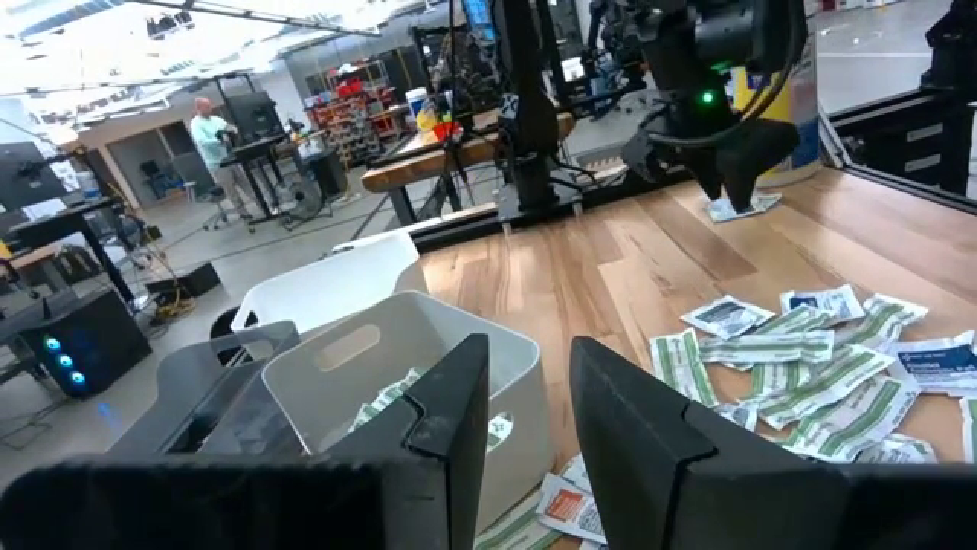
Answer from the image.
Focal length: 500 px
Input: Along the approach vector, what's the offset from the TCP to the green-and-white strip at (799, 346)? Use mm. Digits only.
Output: 190
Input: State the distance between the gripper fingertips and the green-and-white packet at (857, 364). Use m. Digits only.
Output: 0.280
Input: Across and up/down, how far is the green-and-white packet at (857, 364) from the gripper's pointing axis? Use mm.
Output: right by 208 and down by 92
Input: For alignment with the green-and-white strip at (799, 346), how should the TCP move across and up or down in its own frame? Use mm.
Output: right by 189 and down by 94
